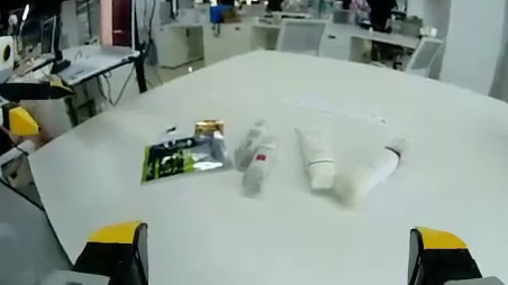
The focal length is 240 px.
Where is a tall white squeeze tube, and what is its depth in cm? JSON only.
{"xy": [316, 147], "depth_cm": 41.3}
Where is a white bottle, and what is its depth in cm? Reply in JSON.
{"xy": [353, 184], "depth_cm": 31.2}
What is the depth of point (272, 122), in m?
0.529
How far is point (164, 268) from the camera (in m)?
0.214
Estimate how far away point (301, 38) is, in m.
1.946
